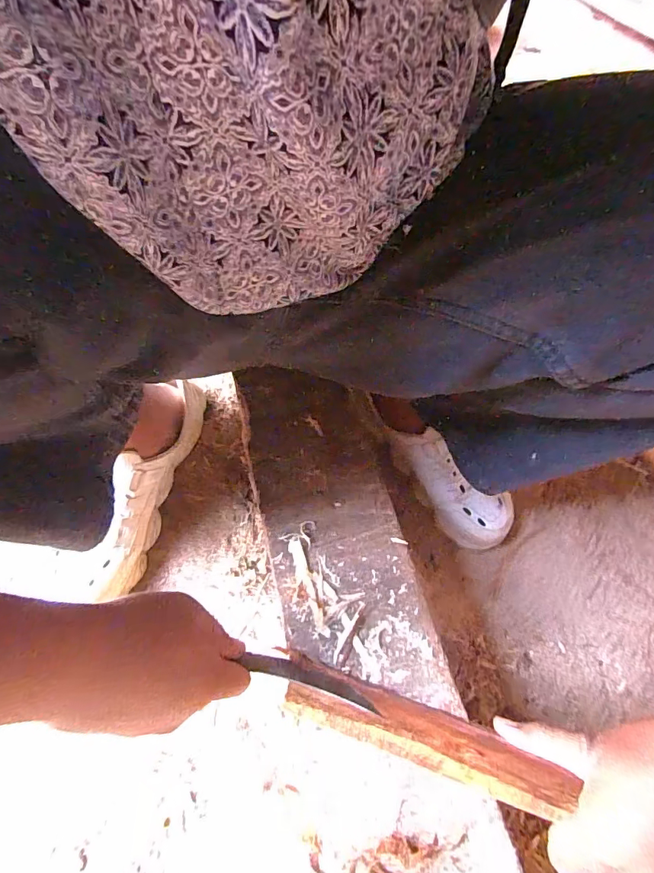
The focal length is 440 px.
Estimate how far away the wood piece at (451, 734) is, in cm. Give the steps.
Edge pixels: (289, 682), (574, 807)
Real span ≈ 21.4 cm
Span in the image = √((574 − 289)² + (807 − 682)²) = 311 px
Depth = focal length × real span / span in the image = 440 × 21.4 / 311 = 30.3 cm
